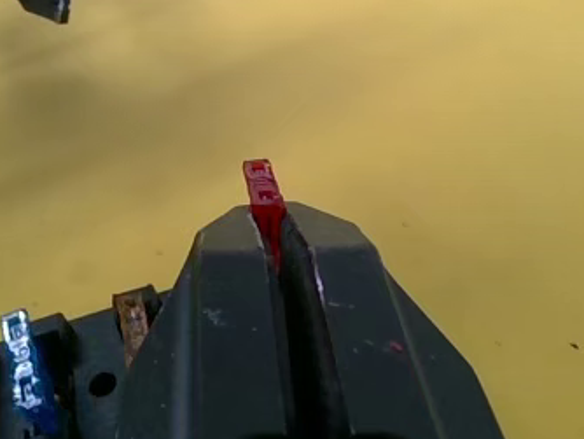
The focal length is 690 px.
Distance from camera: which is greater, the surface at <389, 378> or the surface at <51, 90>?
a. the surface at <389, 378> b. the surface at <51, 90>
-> b.
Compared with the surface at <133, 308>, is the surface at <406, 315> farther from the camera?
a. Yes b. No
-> b.
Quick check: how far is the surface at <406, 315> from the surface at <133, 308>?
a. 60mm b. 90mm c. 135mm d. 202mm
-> a.
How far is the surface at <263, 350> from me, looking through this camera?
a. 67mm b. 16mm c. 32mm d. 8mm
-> a.
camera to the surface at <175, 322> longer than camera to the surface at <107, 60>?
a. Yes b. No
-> b.
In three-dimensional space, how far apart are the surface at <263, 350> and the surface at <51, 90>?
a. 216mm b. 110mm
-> a.
